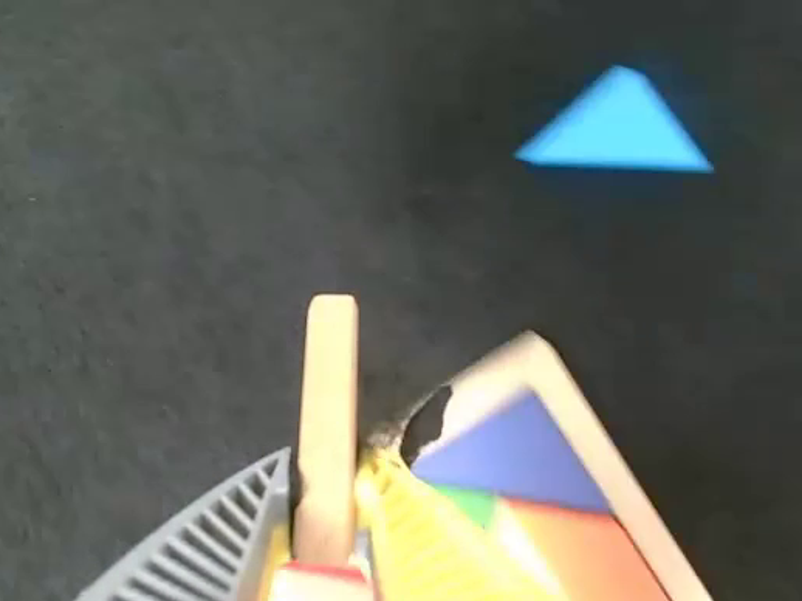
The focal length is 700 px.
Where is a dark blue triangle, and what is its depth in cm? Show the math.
Pixel: (517, 456)
Endpoints: (510, 496), (527, 393)
Size in pixels = √((527 - 510)² + (496 - 393)²) = 104 px
Real size ≈ 3.1 cm
Depth = focal length · real size / size in pixels = 700 · 3.1 / 104 = 20.9 cm
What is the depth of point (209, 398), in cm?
20.4
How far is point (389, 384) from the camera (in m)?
0.201
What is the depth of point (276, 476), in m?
0.115
